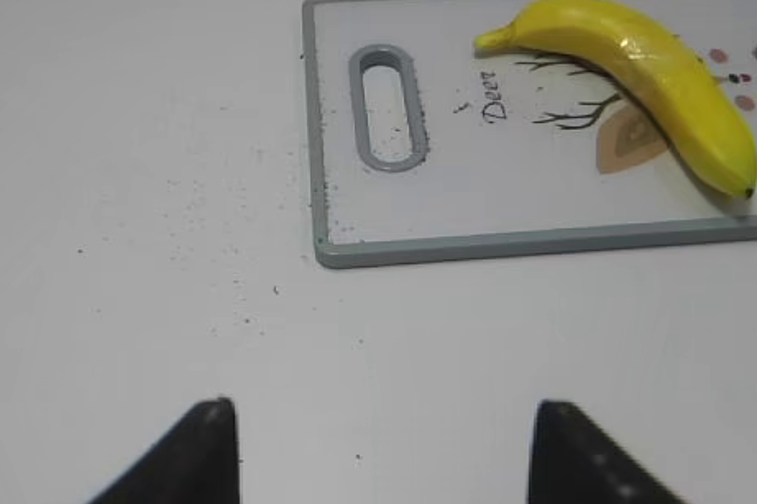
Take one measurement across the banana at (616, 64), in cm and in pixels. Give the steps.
Physical size: about 15.8 cm
Edges: (522, 10), (754, 145)
Size in pixels = sqrt((754 - 522)^2 + (145 - 10)^2) = 268 px
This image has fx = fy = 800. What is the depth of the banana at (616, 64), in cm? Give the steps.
Distance = focal length * physical size / size in pixels = 800 * 15.8 / 268 = 47.2 cm
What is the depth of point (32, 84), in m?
0.516
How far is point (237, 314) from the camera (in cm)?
39.8
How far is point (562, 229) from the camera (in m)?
0.418
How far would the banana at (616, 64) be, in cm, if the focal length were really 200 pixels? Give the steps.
Distance = focal length * physical size / size in pixels = 200 * 15.8 / 268 = 11.8 cm
